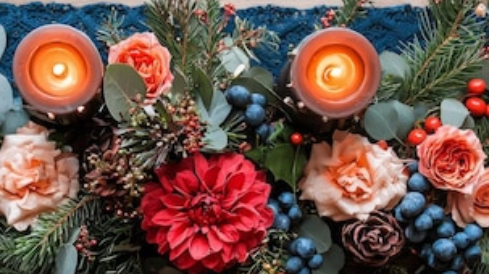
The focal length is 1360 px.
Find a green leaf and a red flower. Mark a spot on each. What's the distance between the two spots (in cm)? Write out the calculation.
Green leaf: at (123, 89), depth ≈ 105.0 cm
Red flower: at (207, 211), depth ≈ 105.1 cm
Difference across the image ≈ 11.5 cm
Depth difference = 105.1 - 105.0 = 0.1 cm
Distance = √(difference across the image² + depth difference²) = √(11.5² + 0.1²) = 11.5 cm
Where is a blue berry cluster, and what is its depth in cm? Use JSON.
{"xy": [436, 232], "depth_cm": 108.9}
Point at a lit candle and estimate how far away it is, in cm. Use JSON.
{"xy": [58, 73], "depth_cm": 105.3}
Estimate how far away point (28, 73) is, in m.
1.048
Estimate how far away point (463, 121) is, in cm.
109.8
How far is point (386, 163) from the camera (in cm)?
108.3
